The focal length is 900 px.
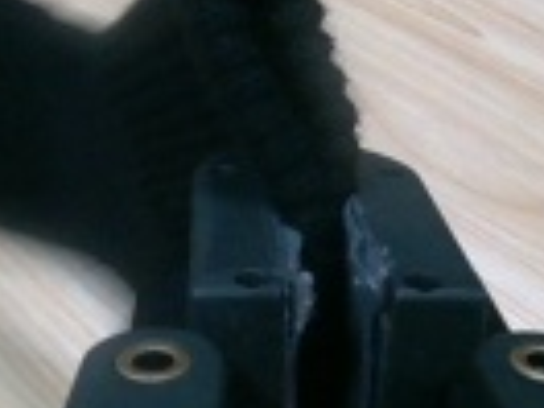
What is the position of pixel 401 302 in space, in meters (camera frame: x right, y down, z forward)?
(0.011, 0.008, 0.078)

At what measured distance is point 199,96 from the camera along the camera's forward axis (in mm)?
110

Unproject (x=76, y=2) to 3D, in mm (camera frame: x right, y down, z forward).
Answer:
(-89, -92, 400)

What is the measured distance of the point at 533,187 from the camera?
1.061ft

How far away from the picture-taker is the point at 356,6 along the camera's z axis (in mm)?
391

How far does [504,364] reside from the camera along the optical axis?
7.5cm

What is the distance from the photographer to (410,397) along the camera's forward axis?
0.081 m

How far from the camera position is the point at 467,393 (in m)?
0.076

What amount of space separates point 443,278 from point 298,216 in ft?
0.058

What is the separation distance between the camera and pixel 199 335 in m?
0.077

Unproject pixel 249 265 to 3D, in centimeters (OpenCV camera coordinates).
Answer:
(-0.2, 0.6, 8.3)

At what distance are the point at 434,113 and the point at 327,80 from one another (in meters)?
0.259

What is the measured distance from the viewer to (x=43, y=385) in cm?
27.5

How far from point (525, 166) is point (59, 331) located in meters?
0.174

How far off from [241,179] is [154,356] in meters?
0.030

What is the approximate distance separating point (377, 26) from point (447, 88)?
0.046 metres

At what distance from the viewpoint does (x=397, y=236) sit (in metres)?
0.086
